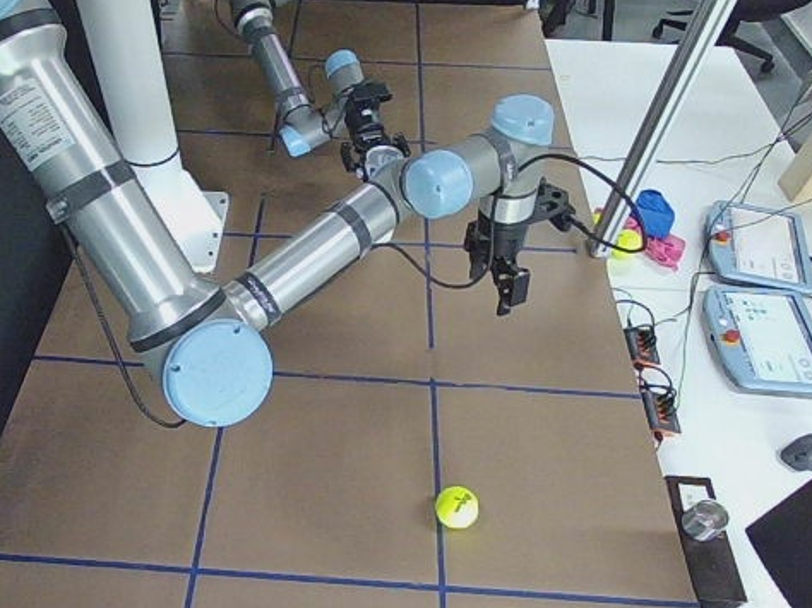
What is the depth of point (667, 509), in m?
1.085
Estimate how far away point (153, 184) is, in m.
1.303
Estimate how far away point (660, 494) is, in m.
1.100
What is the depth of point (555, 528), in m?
1.064
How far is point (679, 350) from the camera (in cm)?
140.4
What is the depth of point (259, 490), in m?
1.102
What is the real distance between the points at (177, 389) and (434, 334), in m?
0.785
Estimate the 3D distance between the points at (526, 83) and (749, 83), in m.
0.823
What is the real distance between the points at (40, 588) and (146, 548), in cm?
17.2
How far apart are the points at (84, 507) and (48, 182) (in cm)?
64.6
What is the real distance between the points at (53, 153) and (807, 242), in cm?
180.6
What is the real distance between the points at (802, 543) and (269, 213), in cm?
120.3
